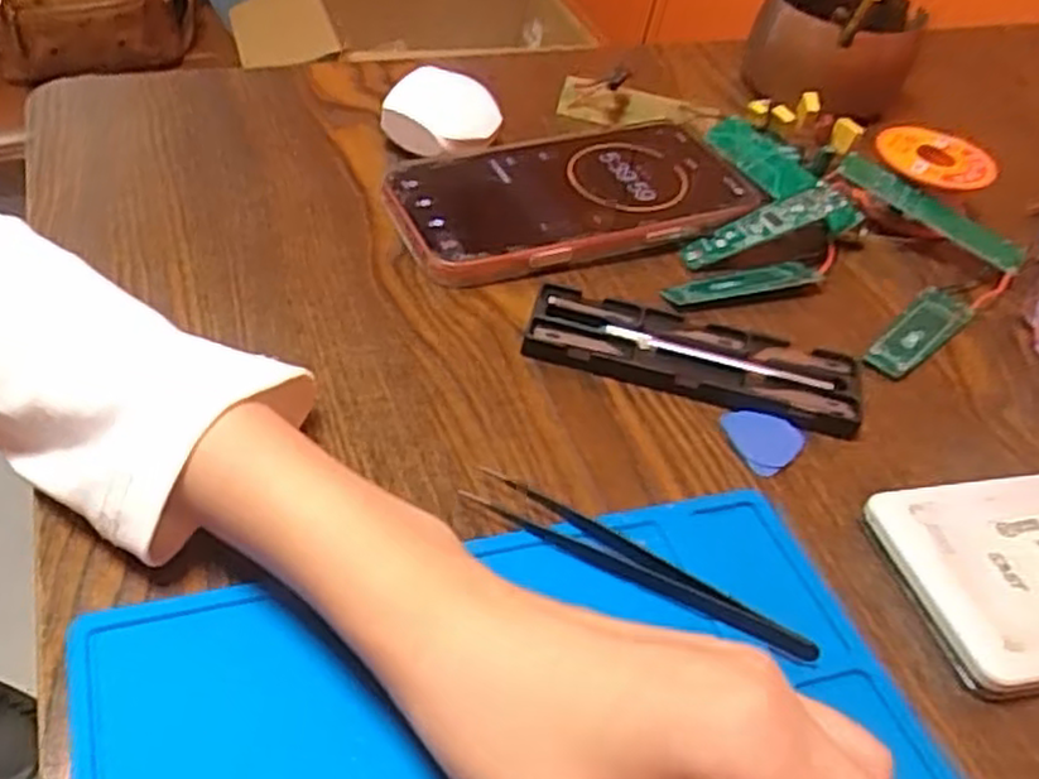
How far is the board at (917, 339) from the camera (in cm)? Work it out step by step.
Opposite edges: (877, 372), (958, 293)
Actual size ≈ 4.8 cm
Size in the image = √((958 - 877)² + (372 - 293)²) = 113 px
Focal length ≈ 900 px
Distance from the camera = focal length · actual size / size in the image = 900 · 4.8 / 113 = 38.2 cm
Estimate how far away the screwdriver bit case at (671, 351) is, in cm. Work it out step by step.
Opposite edges: (530, 316), (861, 402)
Actual size ≈ 13.4 cm
Size in the image = √((861 - 530)² + (402 - 316)²) = 342 px
Distance from the camera = focal length · actual size / size in the image = 900 · 13.4 / 342 = 35.3 cm
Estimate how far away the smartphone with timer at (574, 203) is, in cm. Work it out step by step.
Opposite edges: (397, 232), (737, 169)
Actual size ≈ 16.1 cm
Size in the image = √((737 - 397)² + (232 - 169)²) = 346 px
Distance from the camera = focal length · actual size / size in the image = 900 · 16.1 / 346 = 41.9 cm
